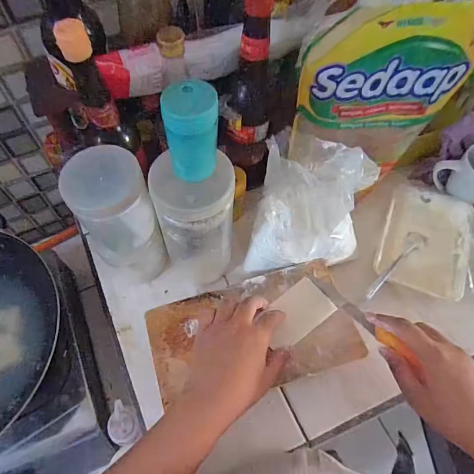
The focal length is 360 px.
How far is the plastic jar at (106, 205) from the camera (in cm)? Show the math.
Opposite edges: (97, 145), (142, 281)
Physical span ≈ 18.5 cm
Span in pixels = √((142 − 97)² + (281 − 145)²) = 143 px
Depth = focal length × physical span ÷ span in pixels = 360 × 18.5 ÷ 143 = 46.6 cm
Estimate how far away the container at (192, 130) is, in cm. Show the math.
Opposite edges: (187, 79), (196, 182)
Physical span ≈ 9.5 cm
Span in pixels = √((196 − 187)² + (182 − 79)²) = 103 px
Depth = focal length × physical span ÷ span in pixels = 360 × 9.5 ÷ 103 = 33.2 cm
